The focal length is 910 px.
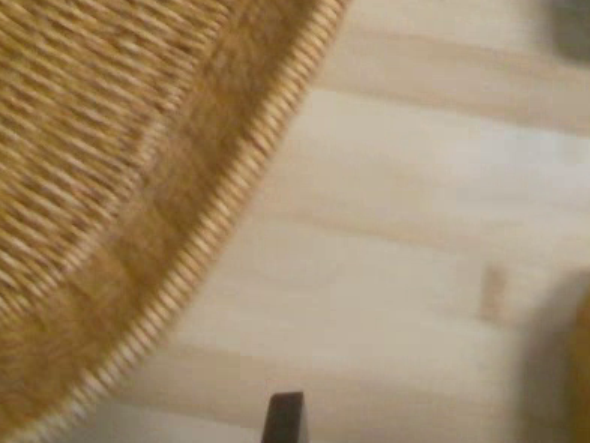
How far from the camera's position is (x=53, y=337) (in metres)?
0.276

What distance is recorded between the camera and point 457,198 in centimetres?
30.6

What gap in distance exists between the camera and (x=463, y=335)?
303 mm

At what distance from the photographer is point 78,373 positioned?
247 mm

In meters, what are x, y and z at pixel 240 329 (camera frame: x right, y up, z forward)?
(-0.018, -0.037, 0.307)

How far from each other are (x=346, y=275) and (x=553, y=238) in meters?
0.071

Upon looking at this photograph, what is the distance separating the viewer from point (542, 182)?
305mm

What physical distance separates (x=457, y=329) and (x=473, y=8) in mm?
109

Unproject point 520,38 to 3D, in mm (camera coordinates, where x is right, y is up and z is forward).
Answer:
(76, 62, 309)

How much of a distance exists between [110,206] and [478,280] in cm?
12.3

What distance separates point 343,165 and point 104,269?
0.086 metres

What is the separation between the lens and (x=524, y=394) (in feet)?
0.986

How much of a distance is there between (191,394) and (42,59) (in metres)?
0.119

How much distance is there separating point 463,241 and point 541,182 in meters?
0.033

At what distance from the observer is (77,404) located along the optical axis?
240mm

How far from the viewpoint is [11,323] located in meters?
0.289

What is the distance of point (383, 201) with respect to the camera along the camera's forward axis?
308mm

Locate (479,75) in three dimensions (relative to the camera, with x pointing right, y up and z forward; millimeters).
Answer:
(63, 50, 309)
